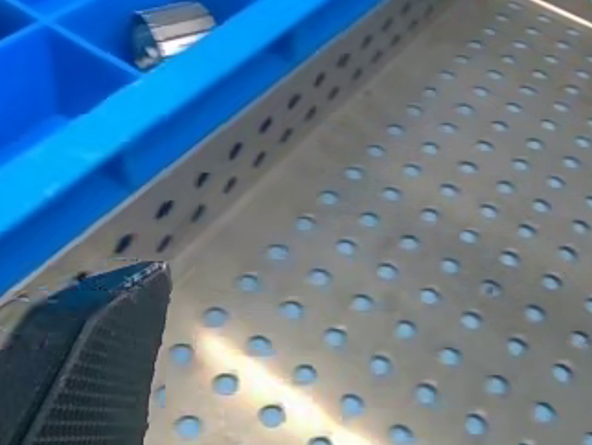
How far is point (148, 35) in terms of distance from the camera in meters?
0.245

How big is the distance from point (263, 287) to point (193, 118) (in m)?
0.059

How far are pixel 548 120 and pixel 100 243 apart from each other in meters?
0.201

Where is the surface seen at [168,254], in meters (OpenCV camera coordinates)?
(-0.039, 0.010, 0.228)

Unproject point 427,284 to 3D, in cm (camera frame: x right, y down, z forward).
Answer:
(4.4, 2.0, 24.2)

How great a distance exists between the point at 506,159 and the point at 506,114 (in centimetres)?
2.7

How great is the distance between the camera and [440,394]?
216 mm

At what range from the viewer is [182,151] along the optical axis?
0.683ft

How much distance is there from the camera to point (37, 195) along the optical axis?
6.47 inches

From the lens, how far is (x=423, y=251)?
0.822 ft

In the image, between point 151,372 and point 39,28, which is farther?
point 39,28

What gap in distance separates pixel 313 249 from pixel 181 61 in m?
0.078

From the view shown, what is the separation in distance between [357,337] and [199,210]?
6.3 cm

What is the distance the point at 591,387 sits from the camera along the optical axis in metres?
0.224

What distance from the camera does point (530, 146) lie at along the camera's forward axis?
0.964ft

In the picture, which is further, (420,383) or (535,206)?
(535,206)

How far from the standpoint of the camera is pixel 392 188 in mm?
268

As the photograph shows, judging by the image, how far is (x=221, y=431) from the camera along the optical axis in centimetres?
20.0

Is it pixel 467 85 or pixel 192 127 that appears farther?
pixel 467 85

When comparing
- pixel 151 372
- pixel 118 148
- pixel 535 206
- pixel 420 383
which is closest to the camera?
pixel 151 372

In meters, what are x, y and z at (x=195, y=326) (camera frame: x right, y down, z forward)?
(-0.030, 0.031, 0.220)

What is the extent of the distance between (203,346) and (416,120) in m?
0.134

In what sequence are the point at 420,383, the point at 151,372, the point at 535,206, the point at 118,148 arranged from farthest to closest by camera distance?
1. the point at 535,206
2. the point at 420,383
3. the point at 118,148
4. the point at 151,372
